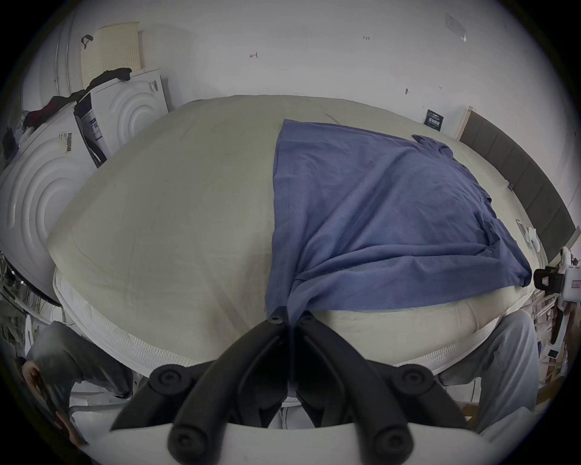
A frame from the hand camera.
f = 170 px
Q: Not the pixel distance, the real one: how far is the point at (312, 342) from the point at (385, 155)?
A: around 35 cm
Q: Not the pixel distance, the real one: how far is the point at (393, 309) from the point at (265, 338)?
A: around 14 cm
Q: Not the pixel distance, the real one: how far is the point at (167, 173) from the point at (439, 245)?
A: around 46 cm
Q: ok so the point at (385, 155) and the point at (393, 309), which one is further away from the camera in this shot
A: the point at (385, 155)
